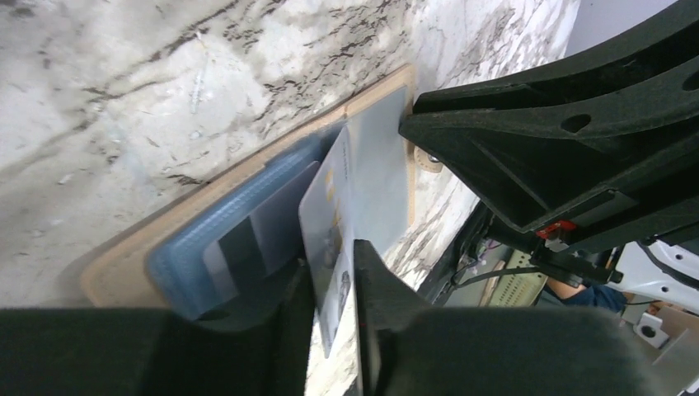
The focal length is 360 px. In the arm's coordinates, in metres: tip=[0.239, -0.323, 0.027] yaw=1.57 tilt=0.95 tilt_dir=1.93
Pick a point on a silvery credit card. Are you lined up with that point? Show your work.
Silvery credit card: pixel (324, 209)
Where the gripper would land if it went straight down: (307, 232)
Offset right in the picture ~ -0.008 m (measured parallel to the ground, though from here the point appears right of the landing spot)
Offset up in the picture ~ 0.024 m
Picture right, in the arm's axes = (cos(yaw), sin(yaw)) = (cos(1.57), sin(1.57)) = (0.001, 1.000)
Picture up, in the arm's axes = (-sin(yaw), cos(yaw)) = (-1.000, 0.001)
Move = offset right * picture right + offset up * picture up = -0.008 * (0.001, 1.000) + 0.024 * (-1.000, 0.001) = (-0.024, -0.008) m
New position = tip + move = (0.239, -0.323) + (-0.024, -0.008) = (0.215, -0.331) m
Distance to move = sqrt((-0.024)**2 + (-0.008)**2) = 0.025 m
Lined up (within 0.02 m)? 0.025 >= 0.02, so no
